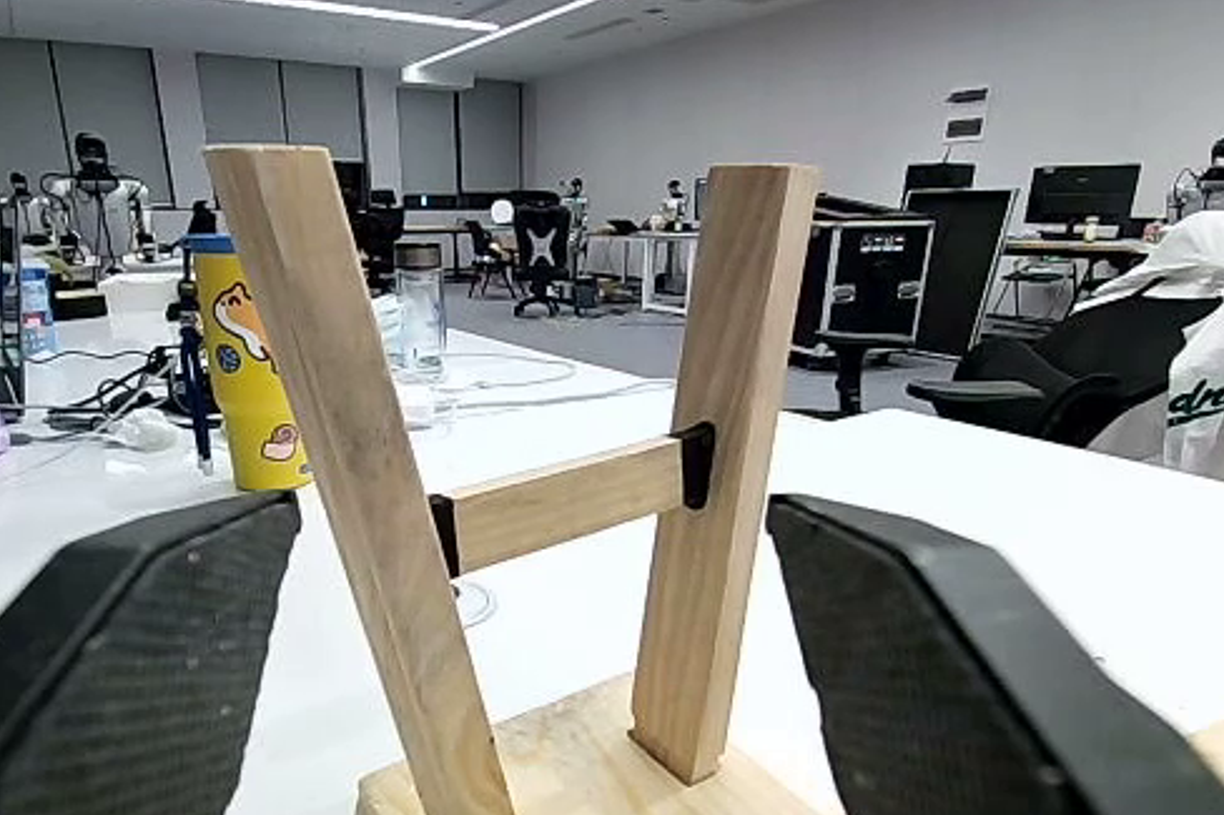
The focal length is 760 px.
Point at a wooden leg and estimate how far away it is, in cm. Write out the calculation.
Position in the image: (753, 239)
Edges: (667, 769), (766, 170)
Size in pixels = sqrt((766 - 667)**2 + (769 - 170)**2) = 607 px
Physical size ~ 21.5 cm
Distance = focal length * physical size / size in pixels = 760 * 21.5 / 607 = 26.9 cm
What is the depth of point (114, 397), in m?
0.892
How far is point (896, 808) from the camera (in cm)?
7.0
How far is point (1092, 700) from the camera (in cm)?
5.5
